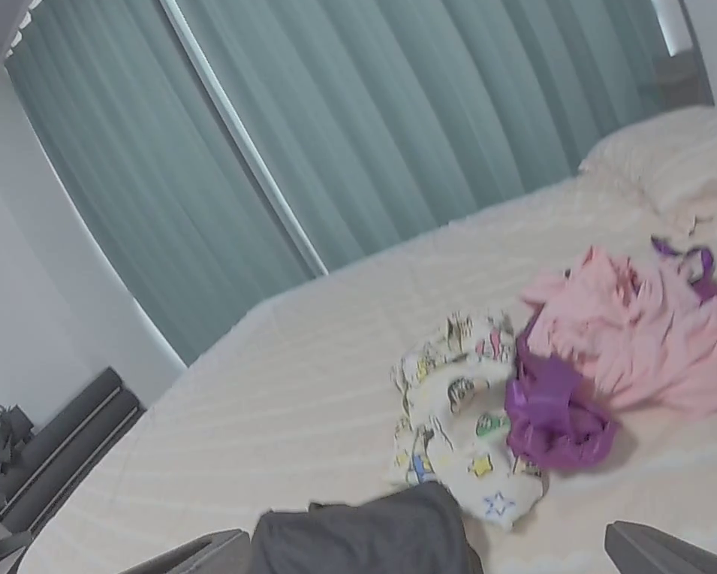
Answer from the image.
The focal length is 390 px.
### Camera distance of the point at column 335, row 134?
Approx. 1.68m.

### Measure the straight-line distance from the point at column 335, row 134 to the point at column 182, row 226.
Approx. 1.11m.

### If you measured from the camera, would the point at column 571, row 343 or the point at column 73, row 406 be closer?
The point at column 571, row 343.

